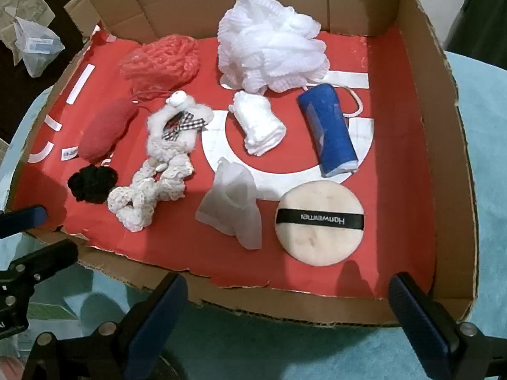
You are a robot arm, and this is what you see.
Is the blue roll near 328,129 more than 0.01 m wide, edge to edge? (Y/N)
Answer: Y
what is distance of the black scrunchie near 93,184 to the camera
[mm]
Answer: 171 mm
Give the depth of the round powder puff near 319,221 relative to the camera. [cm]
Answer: 15 cm
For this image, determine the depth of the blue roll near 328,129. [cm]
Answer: 17 cm
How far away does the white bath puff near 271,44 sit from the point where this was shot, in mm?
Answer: 160 mm
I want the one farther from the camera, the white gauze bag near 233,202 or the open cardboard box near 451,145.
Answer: The white gauze bag
